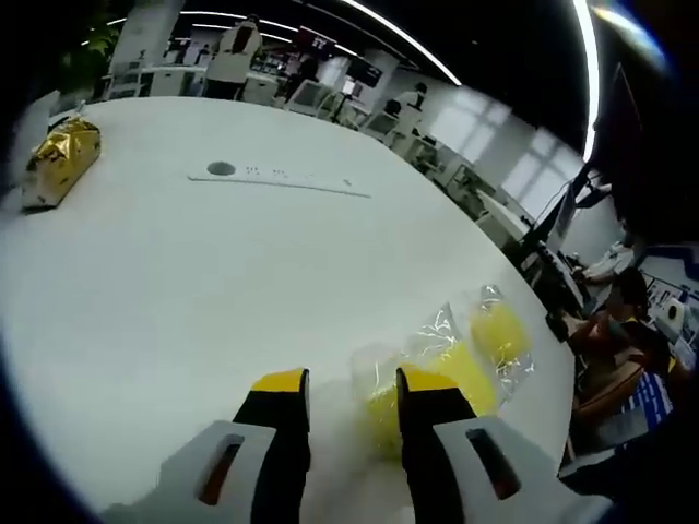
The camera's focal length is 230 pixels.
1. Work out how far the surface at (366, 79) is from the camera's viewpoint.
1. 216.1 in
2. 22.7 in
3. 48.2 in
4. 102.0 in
4.
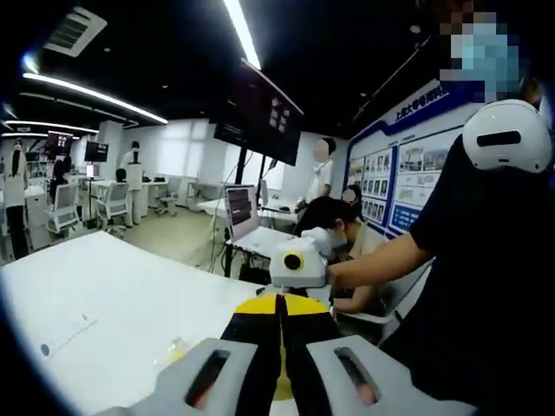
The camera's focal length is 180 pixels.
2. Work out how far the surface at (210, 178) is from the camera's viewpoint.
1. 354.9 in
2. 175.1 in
2.
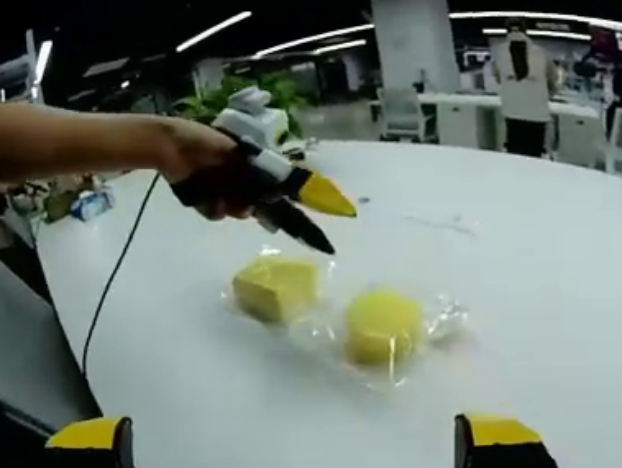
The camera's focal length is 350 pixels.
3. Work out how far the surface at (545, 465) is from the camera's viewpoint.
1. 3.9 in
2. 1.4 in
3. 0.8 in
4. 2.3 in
4.
